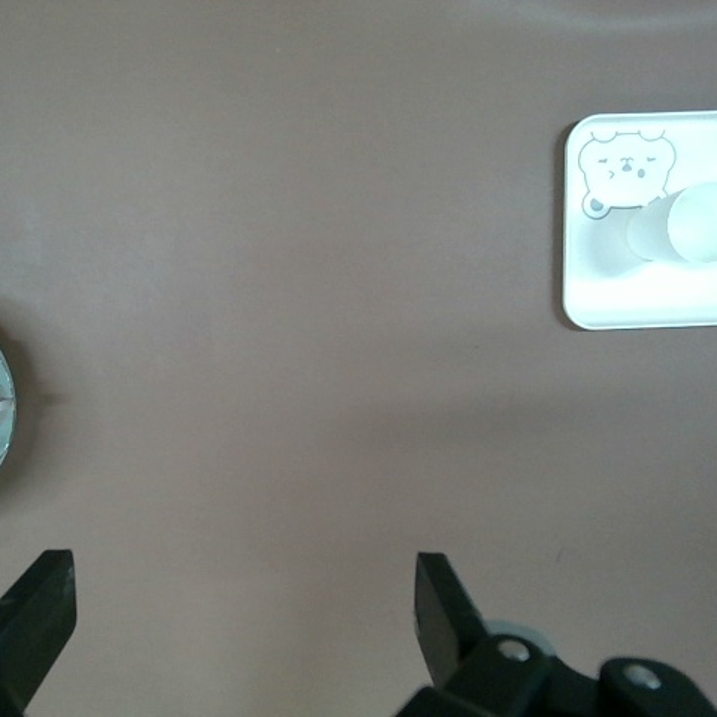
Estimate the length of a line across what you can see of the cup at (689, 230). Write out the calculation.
Real size ≈ 7.0 cm
Edges: (689, 187), (689, 262)
Apparent size = 262 - 187 = 75 px
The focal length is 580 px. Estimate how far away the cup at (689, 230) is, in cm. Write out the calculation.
Distance from the camera = focal length · real size / apparent size = 580 · 7.0 / 75 = 54.1 cm
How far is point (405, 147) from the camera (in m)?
0.60
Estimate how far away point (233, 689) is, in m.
0.67
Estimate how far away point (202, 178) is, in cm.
60.4
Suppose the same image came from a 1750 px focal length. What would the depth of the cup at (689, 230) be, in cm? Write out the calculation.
Distance from the camera = focal length · real size / apparent size = 1750 · 7.0 / 75 = 163.3 cm
